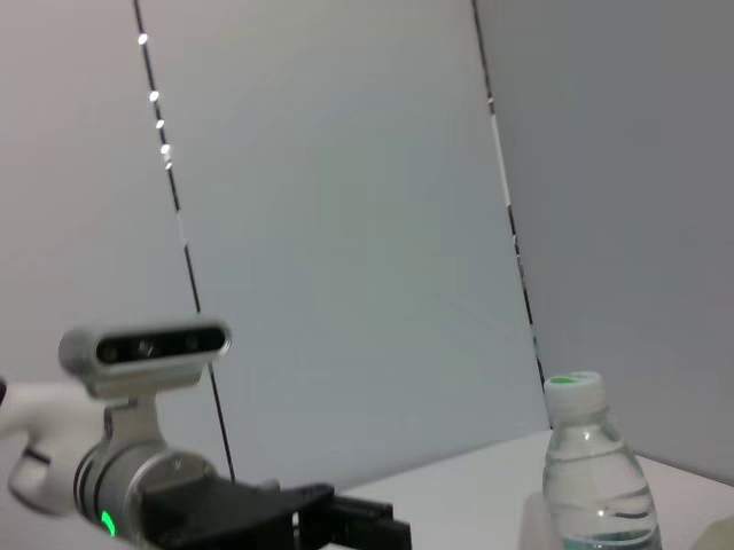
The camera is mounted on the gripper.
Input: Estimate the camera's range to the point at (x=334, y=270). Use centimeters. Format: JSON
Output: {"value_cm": 84.1}
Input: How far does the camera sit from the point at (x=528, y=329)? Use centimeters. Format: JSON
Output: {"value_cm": 90.0}
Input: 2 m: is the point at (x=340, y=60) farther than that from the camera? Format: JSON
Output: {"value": false}
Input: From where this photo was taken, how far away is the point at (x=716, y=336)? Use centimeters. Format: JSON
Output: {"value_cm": 61.7}
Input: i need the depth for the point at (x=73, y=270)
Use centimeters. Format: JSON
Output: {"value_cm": 77.0}
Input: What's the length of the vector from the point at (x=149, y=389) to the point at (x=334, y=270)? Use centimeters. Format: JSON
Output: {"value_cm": 47.9}
